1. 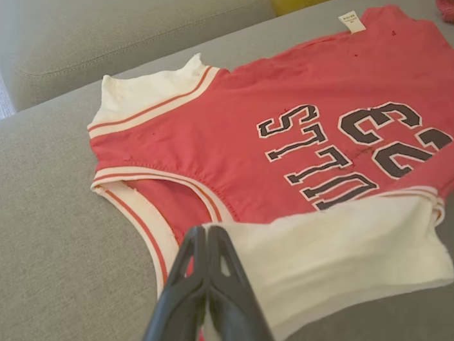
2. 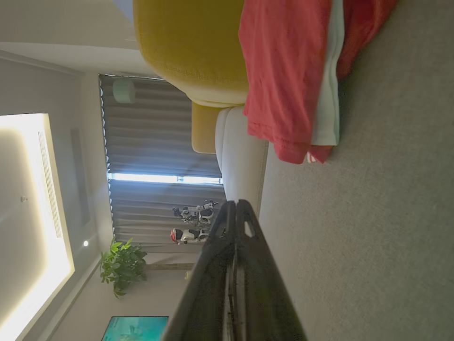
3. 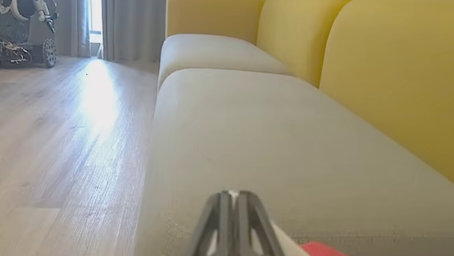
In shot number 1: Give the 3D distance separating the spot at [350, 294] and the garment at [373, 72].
Around 31.0 cm, point to point.
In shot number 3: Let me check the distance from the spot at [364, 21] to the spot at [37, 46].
It's about 250.8 cm.
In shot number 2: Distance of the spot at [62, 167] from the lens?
About 318.4 cm from the camera.
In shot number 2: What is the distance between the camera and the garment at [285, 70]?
Approximately 18.7 cm.
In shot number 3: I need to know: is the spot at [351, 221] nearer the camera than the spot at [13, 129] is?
yep
